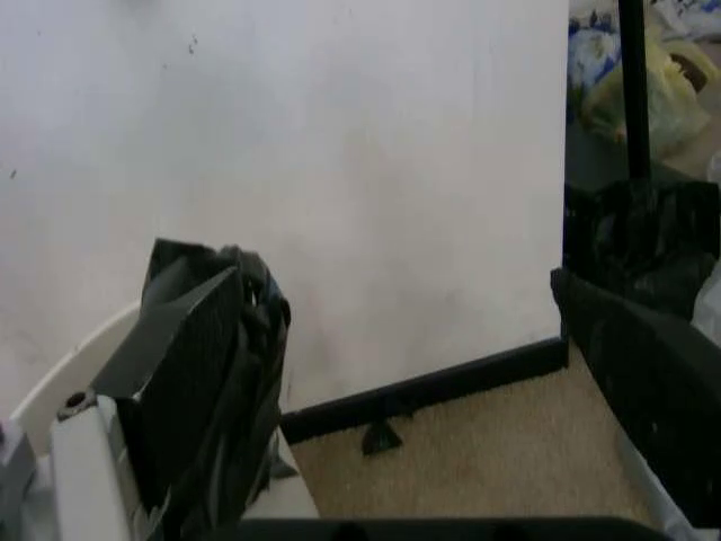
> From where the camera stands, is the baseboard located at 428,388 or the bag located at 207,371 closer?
The bag
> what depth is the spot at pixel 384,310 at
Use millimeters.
~583 millimeters
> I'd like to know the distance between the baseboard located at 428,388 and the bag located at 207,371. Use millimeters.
~575 millimeters
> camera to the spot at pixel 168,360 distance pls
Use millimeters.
~77 millimeters
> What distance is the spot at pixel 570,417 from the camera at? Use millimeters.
~559 millimeters
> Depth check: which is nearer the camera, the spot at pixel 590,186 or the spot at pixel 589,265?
The spot at pixel 589,265
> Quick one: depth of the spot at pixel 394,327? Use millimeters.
~595 millimeters
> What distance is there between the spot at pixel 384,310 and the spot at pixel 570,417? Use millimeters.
~311 millimeters
